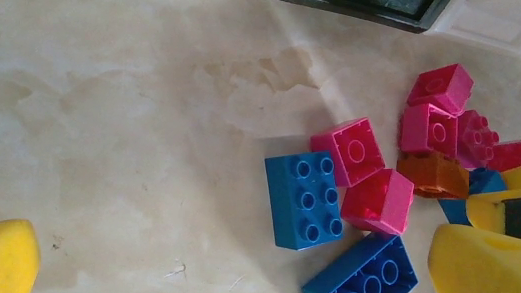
<question>Give me the depth of the orange lego @ [438, 176]. Answer in a sentence.</question>
<answer>From where the picture was taken, the orange lego @ [438, 176] is about 239mm away.</answer>
<question>Determine whether the blue lego @ [307, 220] is wider than 60mm. Yes or no?</question>
<answer>No.</answer>
<question>distance from camera to the pink lego @ [351, 143]? Answer in a sentence.</question>
<answer>The pink lego @ [351, 143] lies at roughly 224mm from the camera.</answer>
<question>Estimate how far from the lens the blue lego @ [307, 220] is. Answer in a sentence.</question>
<answer>The blue lego @ [307, 220] has a depth from the camera of 202mm.</answer>
